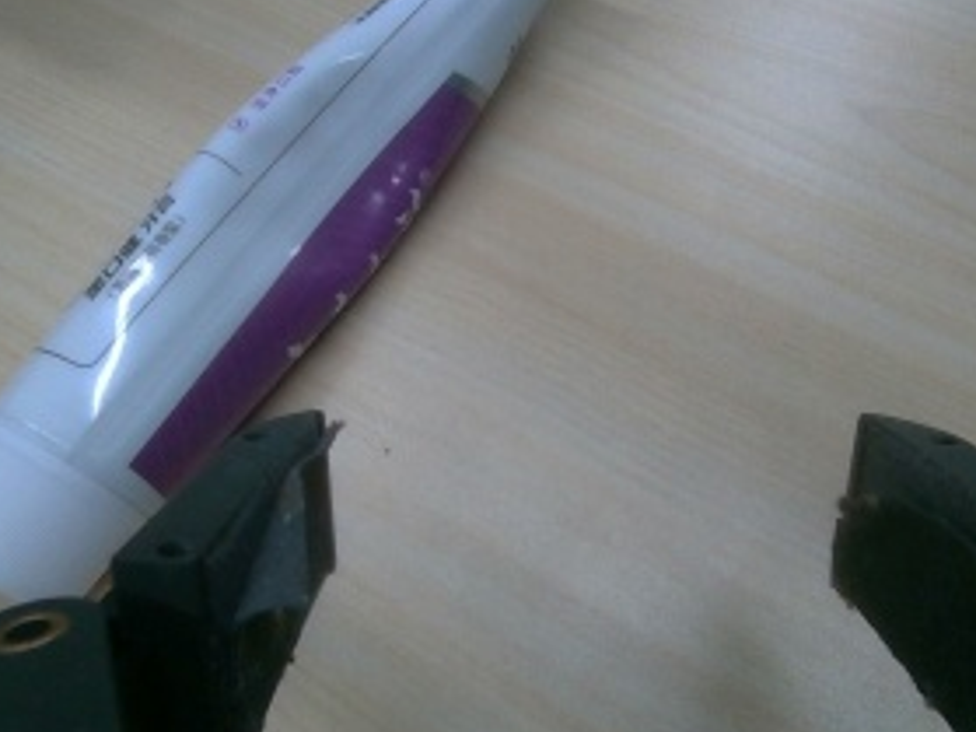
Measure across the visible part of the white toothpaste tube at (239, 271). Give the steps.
Physical size: about 3.5 cm
Opposite edges: (157, 199), (312, 335)
Size in pixels = sqrt((312 - 157)^2 + (335 - 199)^2) = 206 px
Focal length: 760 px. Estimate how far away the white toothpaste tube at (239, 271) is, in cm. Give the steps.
Depth = focal length * physical size / size in pixels = 760 * 3.5 / 206 = 12.9 cm
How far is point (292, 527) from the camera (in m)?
0.080
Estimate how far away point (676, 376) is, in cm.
14.9
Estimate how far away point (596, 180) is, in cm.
17.3
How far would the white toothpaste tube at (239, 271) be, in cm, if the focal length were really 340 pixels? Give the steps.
Depth = focal length * physical size / size in pixels = 340 * 3.5 / 206 = 5.8 cm
